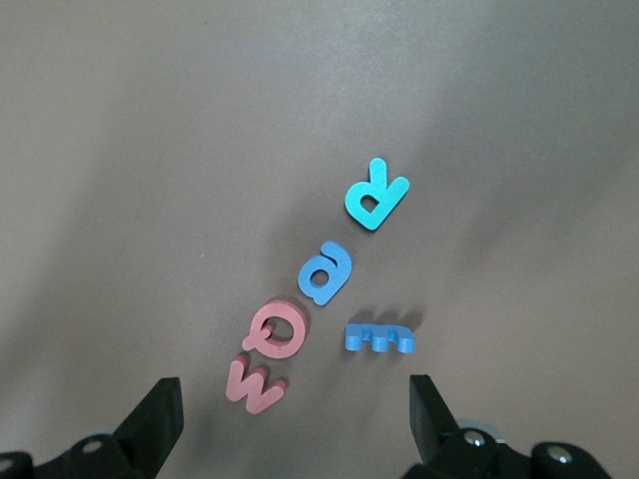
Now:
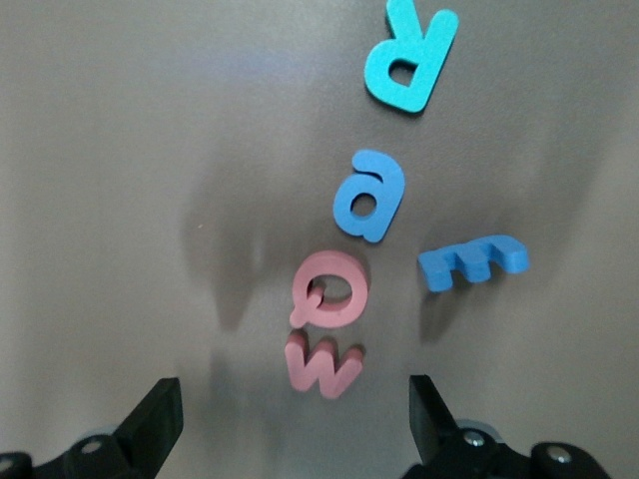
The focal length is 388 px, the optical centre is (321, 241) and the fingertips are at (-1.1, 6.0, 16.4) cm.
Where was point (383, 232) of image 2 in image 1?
[327, 300]
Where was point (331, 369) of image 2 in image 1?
[259, 390]
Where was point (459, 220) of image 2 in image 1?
[380, 308]
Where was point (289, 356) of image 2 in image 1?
[231, 371]
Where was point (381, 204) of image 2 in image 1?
[332, 280]
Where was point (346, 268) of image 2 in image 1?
[295, 317]
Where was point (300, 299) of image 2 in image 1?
[255, 329]
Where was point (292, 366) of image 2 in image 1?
[231, 380]
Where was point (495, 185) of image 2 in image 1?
[409, 292]
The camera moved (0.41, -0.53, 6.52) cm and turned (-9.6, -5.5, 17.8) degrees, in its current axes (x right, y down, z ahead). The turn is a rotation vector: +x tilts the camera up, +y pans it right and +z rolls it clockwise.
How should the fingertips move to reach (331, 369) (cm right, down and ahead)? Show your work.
Match in image 1: (259, 390)
Lens distortion: small
Corrected for the turn = (259, 390) rotated by (9.6, 5.5, -17.8) degrees = (334, 325)
Disparity in y = 325 - 369 = -44 px
Pixels from centre = 325 - 241 = 84 px
Depth = (focal length * move down - pixels from centre * move ahead) / disparity = (388 * (-0.53) - 84 * 6.52) / (-44) = (-205.64 - 547.68) / (-44) = -753.32 / (-44) = 17.1 cm
Right of the camera = (x - centre x) * depth / focal length = (331 - 321) * 17.1 / 388 = 0.4 cm
Down from the camera = (y - centre y) * depth / focal length = (369 - 241) * 17.1 / 388 = 5.6 cm
From the fingertips = (right, down, depth) - fingertips = (0.4, 5.6, 17.1) - (-1.1, 6.0, 16.4) = (1.5, -0.4, 0.7) cm
Between the fingers? maybe
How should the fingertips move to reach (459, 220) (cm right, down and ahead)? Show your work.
Match in image 1: (380, 308)
Lens distortion: small
Corrected for the turn = (380, 308) rotated by (9.6, 5.5, -17.8) degrees = (425, 217)
Disparity in x = 425 - 459 = -34 px
Pixels from centre = 425 - 321 = 104 px
Depth = (focal length * move right - pixels from centre * move ahead) / disparity = (388 * 0.41 - 104 * 6.52) / (-34) = (159.08 - 678.08) / (-34) = -519 / (-34) = 15.3 cm
Right of the camera = (x - centre x) * depth / focal length = (459 - 321) * 15.3 / 388 = 5.4 cm
Down from the camera = (y - centre y) * depth / focal length = (220 - 241) * 15.3 / 388 = -0.8 cm
From the fingertips = (right, down, depth) - fingertips = (5.4, -0.8, 15.3) - (-1.1, 6.0, 16.4) = (6.5, -6.8, -1.1) cm
Between the fingers? no
